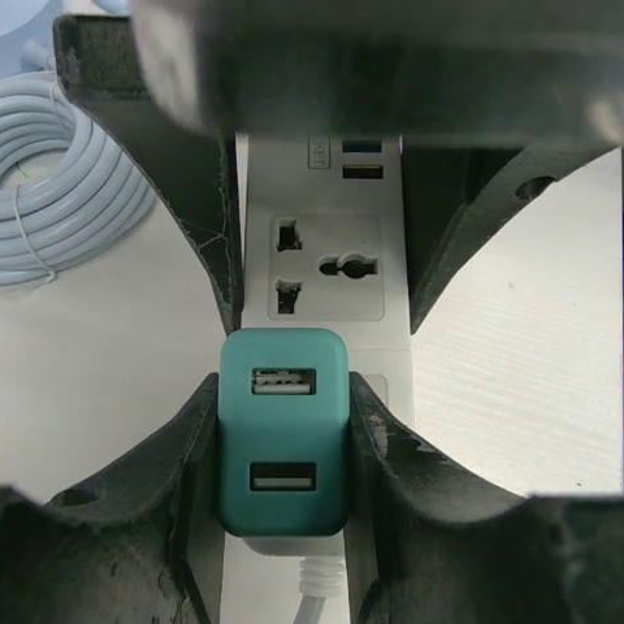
What would you say the width of the teal plug @ x=284, y=402 is, in inches?
around 0.9 inches

Can you tell how far the teal plug @ x=284, y=402 is from the camera, in inches?
around 4.2 inches

What's the physical length of the teal plug @ x=284, y=402, in inches?
around 1.5 inches

